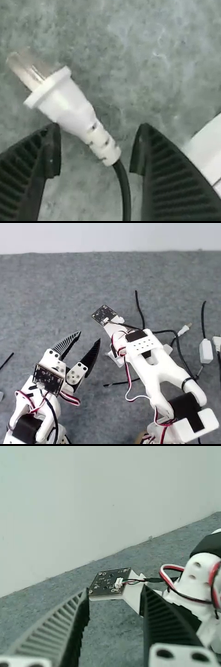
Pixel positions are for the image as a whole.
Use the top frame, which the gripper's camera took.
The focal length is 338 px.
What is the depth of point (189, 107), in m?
0.149
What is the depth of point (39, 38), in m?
0.136
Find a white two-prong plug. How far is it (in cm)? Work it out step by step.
Location: (56, 98)
Edge pixels: (8, 57), (108, 131)
Span in pixels = √((108 - 8)² + (131 - 57)²) = 124 px
Real span ≈ 4.9 cm
Depth = focal length × real span / span in pixels = 338 × 4.9 / 124 = 13.4 cm
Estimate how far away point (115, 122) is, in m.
0.147
